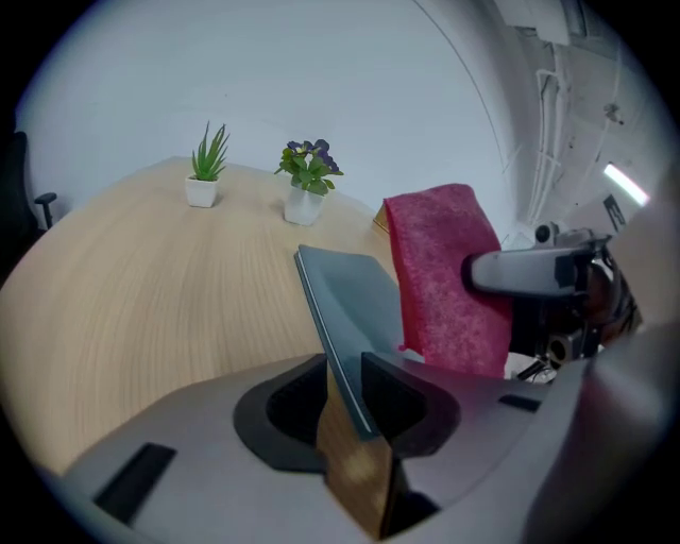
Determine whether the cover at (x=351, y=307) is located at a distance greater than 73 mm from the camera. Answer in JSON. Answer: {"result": true}
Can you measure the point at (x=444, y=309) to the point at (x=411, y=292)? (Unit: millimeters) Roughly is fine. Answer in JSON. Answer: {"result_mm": 24}
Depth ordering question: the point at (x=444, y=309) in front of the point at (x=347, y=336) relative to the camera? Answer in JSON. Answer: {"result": true}
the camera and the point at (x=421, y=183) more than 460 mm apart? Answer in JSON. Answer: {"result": true}
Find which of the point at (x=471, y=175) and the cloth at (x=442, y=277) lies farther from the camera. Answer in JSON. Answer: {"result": "point at (x=471, y=175)"}
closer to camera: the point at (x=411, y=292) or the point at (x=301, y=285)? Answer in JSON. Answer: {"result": "point at (x=411, y=292)"}
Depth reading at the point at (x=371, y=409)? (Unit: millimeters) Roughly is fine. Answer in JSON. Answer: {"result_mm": 85}
